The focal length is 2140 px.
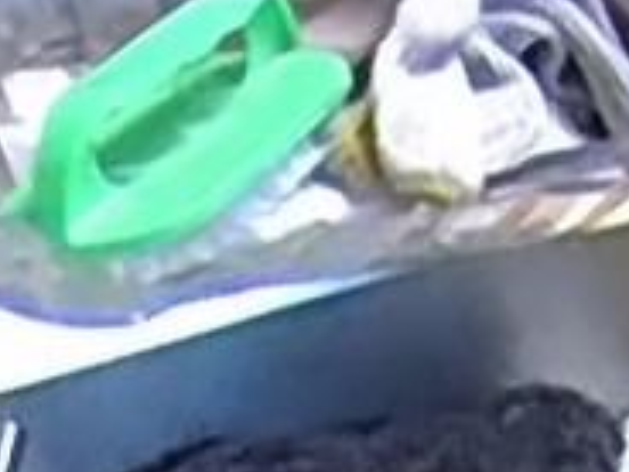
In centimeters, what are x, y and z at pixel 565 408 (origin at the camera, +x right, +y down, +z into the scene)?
(7.8, 5.3, 65.7)

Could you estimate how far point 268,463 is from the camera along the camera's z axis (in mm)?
615

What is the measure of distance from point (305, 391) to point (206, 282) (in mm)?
186

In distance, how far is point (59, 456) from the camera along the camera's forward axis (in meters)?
0.668

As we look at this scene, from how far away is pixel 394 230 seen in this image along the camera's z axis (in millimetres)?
499

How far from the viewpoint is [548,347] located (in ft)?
2.320

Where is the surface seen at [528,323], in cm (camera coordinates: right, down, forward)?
(7.0, 2.9, 70.3)

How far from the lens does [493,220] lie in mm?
530

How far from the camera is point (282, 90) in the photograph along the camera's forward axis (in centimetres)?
56.7

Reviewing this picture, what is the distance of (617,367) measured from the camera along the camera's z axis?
725mm

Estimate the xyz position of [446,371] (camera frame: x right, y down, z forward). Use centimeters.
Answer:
(4.2, 4.3, 68.4)

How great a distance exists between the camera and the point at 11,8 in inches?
22.95

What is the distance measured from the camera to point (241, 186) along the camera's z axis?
515mm
